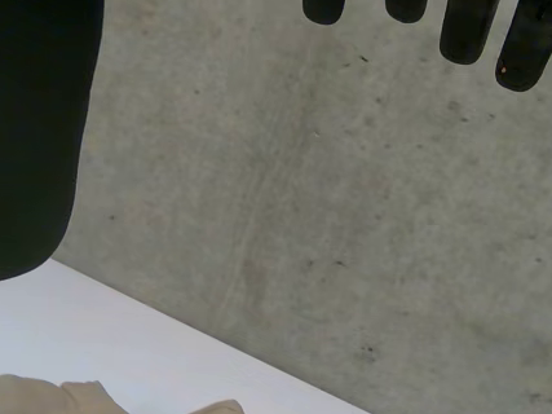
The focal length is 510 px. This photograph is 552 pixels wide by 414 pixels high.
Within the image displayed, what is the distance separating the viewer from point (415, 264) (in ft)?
2.070

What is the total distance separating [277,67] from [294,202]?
0.593 ft

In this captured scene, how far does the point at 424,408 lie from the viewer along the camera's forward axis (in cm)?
63.6

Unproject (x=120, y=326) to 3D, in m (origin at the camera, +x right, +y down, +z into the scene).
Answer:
(-0.208, 0.161, 0.698)

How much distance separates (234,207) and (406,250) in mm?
239

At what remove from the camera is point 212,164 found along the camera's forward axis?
0.718 m

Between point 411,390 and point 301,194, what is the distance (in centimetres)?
28.7

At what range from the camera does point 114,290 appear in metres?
0.774

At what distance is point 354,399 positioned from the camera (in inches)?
26.17

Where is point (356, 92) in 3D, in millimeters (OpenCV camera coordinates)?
(103, -146, 645)

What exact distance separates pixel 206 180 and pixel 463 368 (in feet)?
1.372

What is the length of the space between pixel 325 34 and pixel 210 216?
0.292m

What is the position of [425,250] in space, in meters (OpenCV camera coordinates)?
(0.187, 0.054, 0.626)

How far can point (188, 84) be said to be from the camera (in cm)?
72.5

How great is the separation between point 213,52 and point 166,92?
0.092 metres

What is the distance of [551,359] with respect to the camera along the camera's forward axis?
58.5cm

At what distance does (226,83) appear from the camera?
0.705 metres

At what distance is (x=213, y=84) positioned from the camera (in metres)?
0.711
